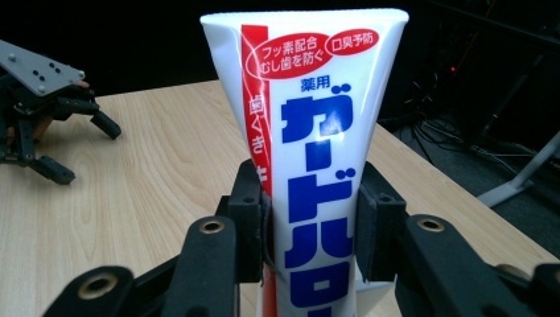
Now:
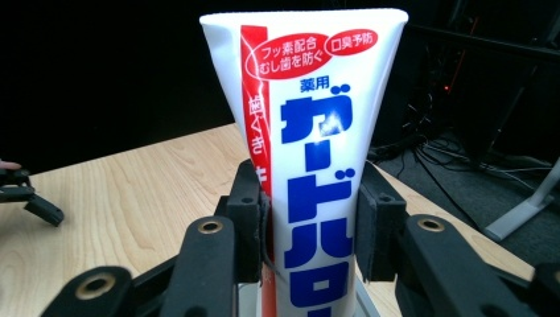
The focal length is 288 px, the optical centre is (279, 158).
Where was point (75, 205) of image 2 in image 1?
[125, 125]
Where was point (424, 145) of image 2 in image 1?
[422, 123]
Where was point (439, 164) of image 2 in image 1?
[433, 142]
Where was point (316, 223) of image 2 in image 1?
moved
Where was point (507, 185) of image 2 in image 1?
[494, 168]
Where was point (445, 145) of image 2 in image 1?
[443, 126]
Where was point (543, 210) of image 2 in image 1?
[521, 193]
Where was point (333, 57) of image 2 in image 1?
moved
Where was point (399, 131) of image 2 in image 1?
[401, 106]
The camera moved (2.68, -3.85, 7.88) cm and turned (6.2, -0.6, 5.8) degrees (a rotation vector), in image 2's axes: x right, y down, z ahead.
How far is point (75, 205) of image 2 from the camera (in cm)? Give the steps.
In image 1: (125, 125)
Lens distortion: small
With the camera's turn undone = (125, 125) rotated by (-6.2, 0.6, -5.8) degrees = (128, 172)
Shift in x = 128 - 75 = 53 px
Pixels from centre = 128 - 279 = -151 px
Depth = (focal length * move right - pixels from centre * move ahead) / shift = (288 * 2.68 - (-151) * 7.88) / 53 = (771.84 - (-1189.88)) / 53 = 1961.72 / 53 = 37.0 cm
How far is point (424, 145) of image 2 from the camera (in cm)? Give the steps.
In image 1: (422, 123)
Lens distortion: small
With the camera's turn undone = (422, 123) rotated by (-6.2, 0.6, -5.8) degrees = (422, 140)
Shift in y = 140 - 145 = -5 px, too small to triangulate
Depth: about 179.4 cm
